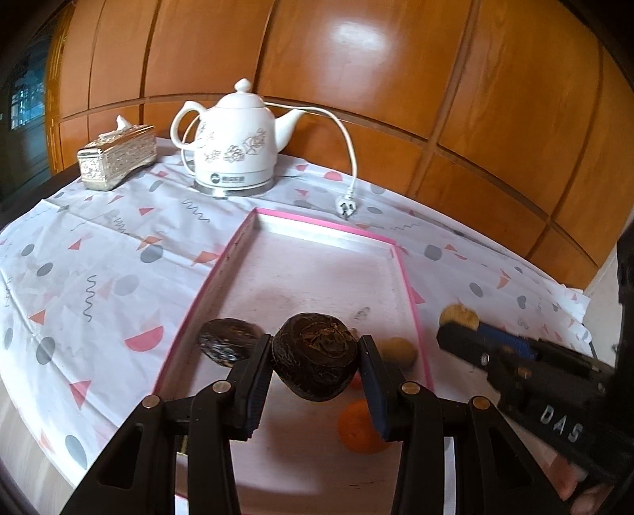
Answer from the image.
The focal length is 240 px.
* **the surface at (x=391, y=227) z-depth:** 404 mm
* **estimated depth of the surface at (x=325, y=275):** 267 mm
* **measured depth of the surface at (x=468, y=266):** 358 mm
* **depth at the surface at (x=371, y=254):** 314 mm
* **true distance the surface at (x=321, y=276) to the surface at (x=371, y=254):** 89 mm
